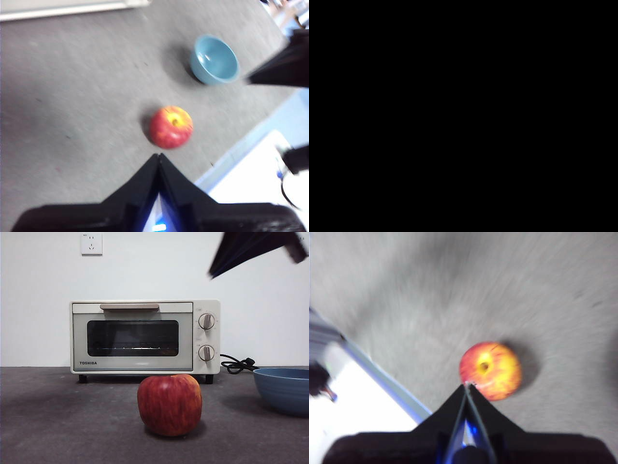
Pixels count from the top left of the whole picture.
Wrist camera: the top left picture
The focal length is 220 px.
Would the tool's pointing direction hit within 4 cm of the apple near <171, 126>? No
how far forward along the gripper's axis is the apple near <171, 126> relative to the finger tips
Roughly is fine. 24 cm
